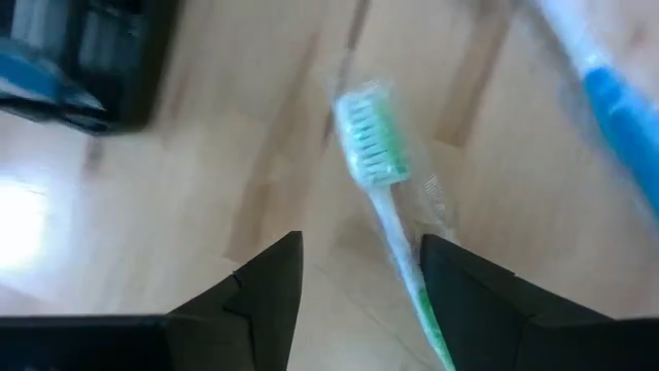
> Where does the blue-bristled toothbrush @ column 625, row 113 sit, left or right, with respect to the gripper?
right
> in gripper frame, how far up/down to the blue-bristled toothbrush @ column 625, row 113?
4.2 cm up
